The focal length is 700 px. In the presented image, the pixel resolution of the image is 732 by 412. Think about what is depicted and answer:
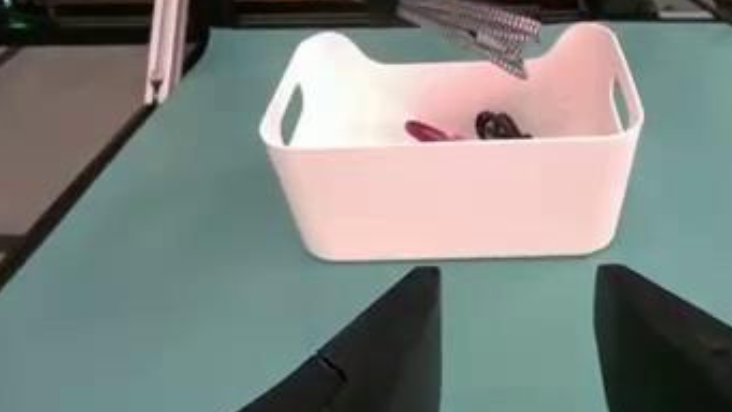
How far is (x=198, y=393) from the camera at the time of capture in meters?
0.337

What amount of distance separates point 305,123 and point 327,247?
0.089m

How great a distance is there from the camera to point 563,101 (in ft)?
1.411

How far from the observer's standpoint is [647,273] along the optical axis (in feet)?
1.149

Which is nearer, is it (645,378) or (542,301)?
(645,378)

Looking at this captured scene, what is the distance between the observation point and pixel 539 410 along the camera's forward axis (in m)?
0.299

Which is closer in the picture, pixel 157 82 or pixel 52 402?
pixel 52 402

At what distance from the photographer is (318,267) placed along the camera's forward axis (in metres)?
0.392

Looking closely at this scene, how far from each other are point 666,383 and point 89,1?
29.69 inches

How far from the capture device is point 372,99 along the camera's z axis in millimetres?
463

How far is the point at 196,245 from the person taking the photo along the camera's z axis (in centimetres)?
42.2

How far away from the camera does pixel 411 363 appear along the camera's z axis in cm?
7.4

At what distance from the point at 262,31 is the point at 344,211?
0.332 meters

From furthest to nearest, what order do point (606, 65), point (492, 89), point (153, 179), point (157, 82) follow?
point (157, 82)
point (153, 179)
point (492, 89)
point (606, 65)

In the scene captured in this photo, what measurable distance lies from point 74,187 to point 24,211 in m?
1.568

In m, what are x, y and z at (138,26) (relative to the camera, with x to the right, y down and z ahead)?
(-0.206, -0.166, 0.673)

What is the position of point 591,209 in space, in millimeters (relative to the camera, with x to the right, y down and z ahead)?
(115, 2, 344)

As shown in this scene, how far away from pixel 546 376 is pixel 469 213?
0.090 metres

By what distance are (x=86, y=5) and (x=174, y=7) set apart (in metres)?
0.179

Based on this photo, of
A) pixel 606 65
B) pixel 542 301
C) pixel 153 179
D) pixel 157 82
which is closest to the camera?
pixel 542 301

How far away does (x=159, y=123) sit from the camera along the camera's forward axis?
0.540 metres

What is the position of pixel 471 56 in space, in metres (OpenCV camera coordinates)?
(0.086, -0.121, 0.555)

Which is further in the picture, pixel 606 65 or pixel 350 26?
pixel 350 26
